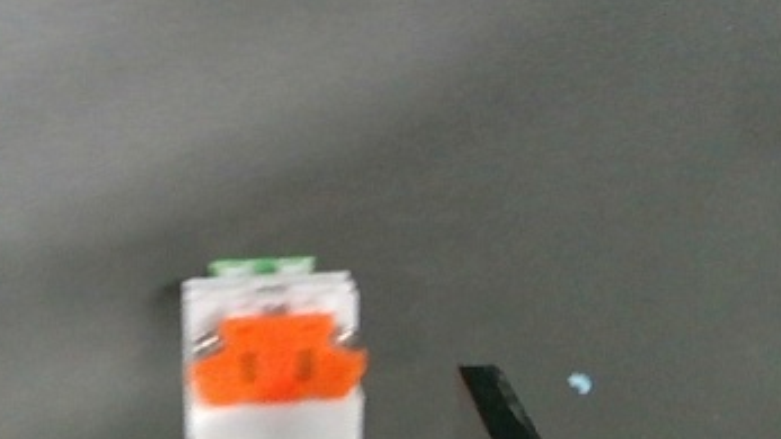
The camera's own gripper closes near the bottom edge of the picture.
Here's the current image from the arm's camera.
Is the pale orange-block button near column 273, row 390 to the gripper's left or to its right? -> Right
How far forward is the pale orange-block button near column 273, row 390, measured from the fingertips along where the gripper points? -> 0.017 metres
